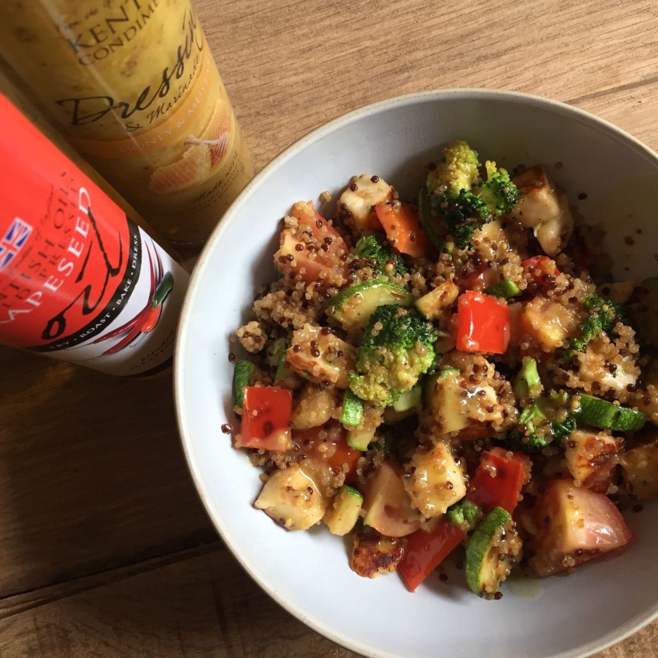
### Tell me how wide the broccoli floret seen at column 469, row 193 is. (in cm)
Roughly 3.3cm.

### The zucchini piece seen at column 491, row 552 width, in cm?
Roughly 1.9cm.

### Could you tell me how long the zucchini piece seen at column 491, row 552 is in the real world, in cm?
Roughly 3.2cm.

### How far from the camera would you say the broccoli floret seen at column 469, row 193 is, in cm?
Roughly 33.1cm.

